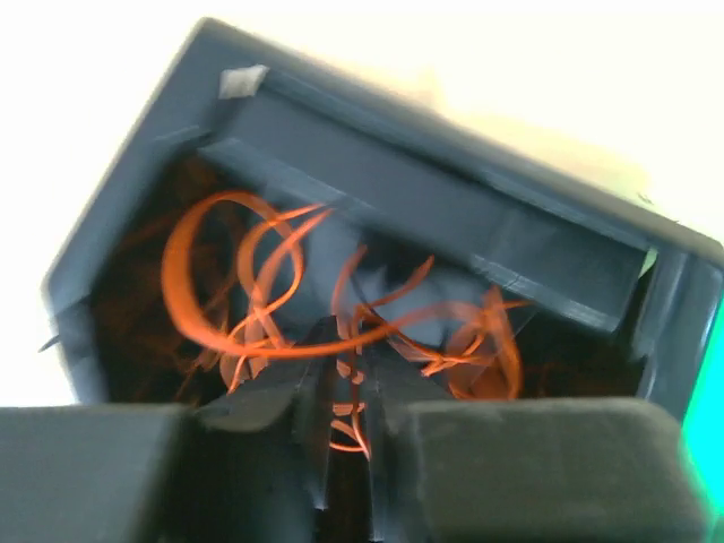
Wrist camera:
(1) Is the surface at (598, 308) more than 5.8 centimetres from where the picture was taken?
Solution: yes
(2) What is the depth value of the surface at (53, 210)?
Solution: approx. 19.0 centimetres
(3) Guess how far the surface at (479, 166) is from the lens.
Solution: approx. 8.8 centimetres
(4) i need the depth for the surface at (516, 382)
Solution: approx. 12.6 centimetres
(5) is the surface at (367, 61) further away than 5.5 centimetres from cam
Solution: yes
(6) Compute the norm of the vector from the surface at (598, 308) to the surface at (367, 61).
Solution: approx. 8.2 centimetres
(7) Where along the depth axis is the surface at (696, 18), counting from the camera?
Solution: approx. 9.2 centimetres
(8) Find the depth of the surface at (317, 235).
Solution: approx. 13.6 centimetres
